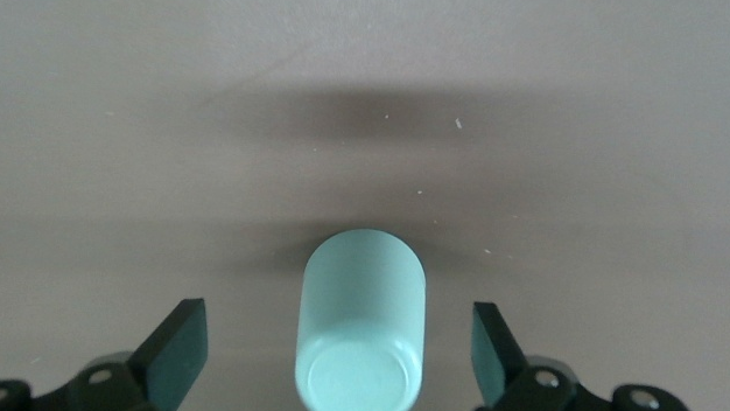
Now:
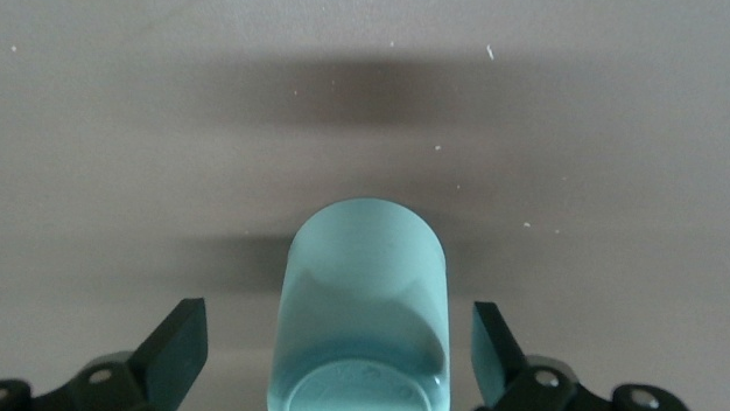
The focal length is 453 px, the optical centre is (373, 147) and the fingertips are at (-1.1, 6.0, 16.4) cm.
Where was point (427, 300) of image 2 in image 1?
[409, 306]
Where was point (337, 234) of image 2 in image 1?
[343, 256]
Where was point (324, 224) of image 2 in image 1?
[333, 249]
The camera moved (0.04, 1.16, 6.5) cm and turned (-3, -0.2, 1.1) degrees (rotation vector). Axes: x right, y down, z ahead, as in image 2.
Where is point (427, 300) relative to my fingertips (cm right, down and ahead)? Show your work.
In image 1: (409, 306)
Lens distortion: small
Without the rotation = (409, 306) rotated by (3, 0.2, -1.1) degrees = (413, 279)
Disparity in y = 279 - 300 = -21 px
Pixels from centre = 279 - 147 = 132 px
Depth = (focal length * move down - pixels from centre * move ahead) / disparity = (453 * 1.16 - 132 * 6.5) / (-21) = (525.48 - 858) / (-21) = -332.52 / (-21) = 15.8 cm
Right of the camera = (x - centre x) * depth / focal length = (427 - 373) * 15.8 / 453 = 1.9 cm
Down from the camera = (y - centre y) * depth / focal length = (300 - 147) * 15.8 / 453 = 5.3 cm
Offset = (right, down, depth) - fingertips = (1.9, 5.3, 15.8) - (-1.1, 6.0, 16.4) = (3.0, -0.7, -0.6) cm
Between the fingers? maybe
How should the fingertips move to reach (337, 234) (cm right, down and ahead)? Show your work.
In image 1: (343, 256)
Lens distortion: small
Without the rotation = (343, 256) rotated by (3, 0.2, -1.1) degrees = (347, 232)
Disparity in x = 347 - 337 = 10 px
Pixels from centre = 347 - 373 = -26 px
Depth = (focal length * move right - pixels from centre * move ahead) / disparity = (453 * 0.04 - (-26) * 6.5) / 10 = (18.12 - (-169)) / 10 = 187.12 / 10 = 18.7 cm
Right of the camera = (x - centre x) * depth / focal length = (337 - 373) * 18.7 / 453 = -1.5 cm
Down from the camera = (y - centre y) * depth / focal length = (234 - 147) * 18.7 / 453 = 3.6 cm
Offset = (right, down, depth) - fingertips = (-1.5, 3.6, 18.7) - (-1.1, 6.0, 16.4) = (-0.4, -2.4, 2.3) cm
Between the fingers? no
